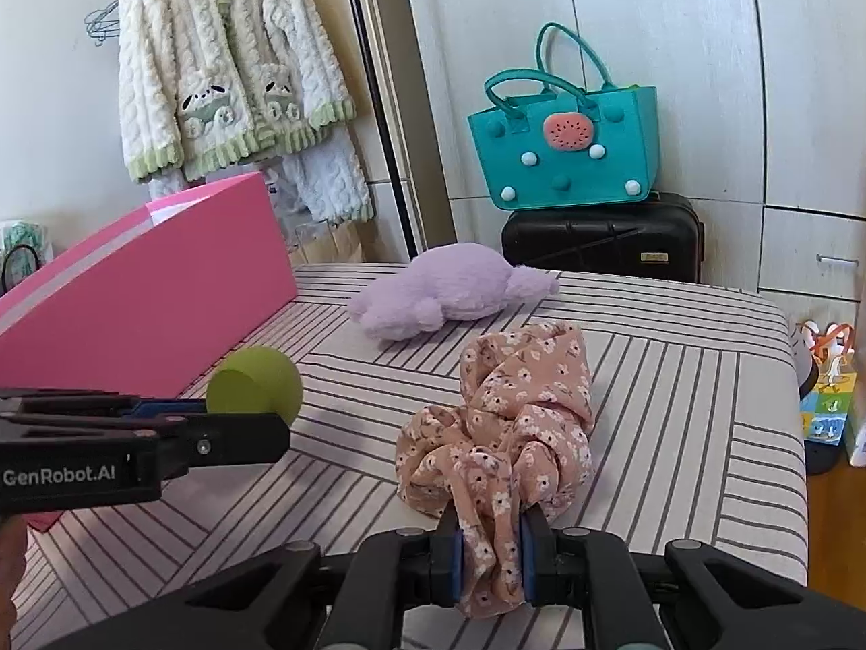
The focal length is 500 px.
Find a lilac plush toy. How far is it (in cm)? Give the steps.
Location: (453, 282)
Endpoints: (349, 313), (512, 267)
Size in pixels = √((512 − 349)² + (313 − 267)²) = 169 px
Physical size ≈ 10.4 cm
Depth = focal length × physical size / size in pixels = 500 × 10.4 / 169 = 30.8 cm
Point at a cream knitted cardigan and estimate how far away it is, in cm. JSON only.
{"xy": [228, 69], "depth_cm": 82.8}
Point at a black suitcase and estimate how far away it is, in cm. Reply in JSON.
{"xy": [652, 237], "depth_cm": 78.6}
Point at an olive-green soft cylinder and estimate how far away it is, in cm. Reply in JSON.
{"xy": [255, 379], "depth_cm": 17.9}
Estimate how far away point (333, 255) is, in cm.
123.5
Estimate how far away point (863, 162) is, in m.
0.697
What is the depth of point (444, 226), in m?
1.409
